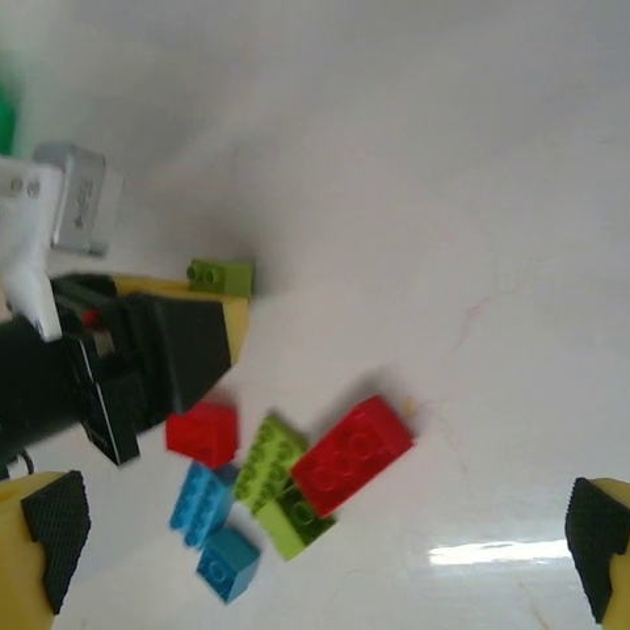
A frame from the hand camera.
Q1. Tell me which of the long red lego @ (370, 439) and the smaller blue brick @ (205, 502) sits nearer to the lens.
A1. long red lego

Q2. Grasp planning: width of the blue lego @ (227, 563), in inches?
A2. 1.5

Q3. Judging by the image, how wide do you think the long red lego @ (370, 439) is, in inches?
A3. 1.2

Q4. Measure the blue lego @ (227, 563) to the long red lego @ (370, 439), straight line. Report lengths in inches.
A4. 5.9

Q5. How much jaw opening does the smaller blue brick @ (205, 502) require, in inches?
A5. 1.3

